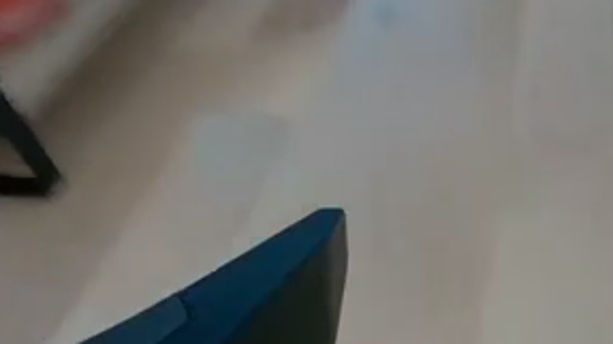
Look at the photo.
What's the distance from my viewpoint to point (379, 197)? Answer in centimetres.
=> 26.7 cm
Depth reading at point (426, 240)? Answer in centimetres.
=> 24.8 cm
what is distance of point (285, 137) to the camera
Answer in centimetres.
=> 30.3 cm
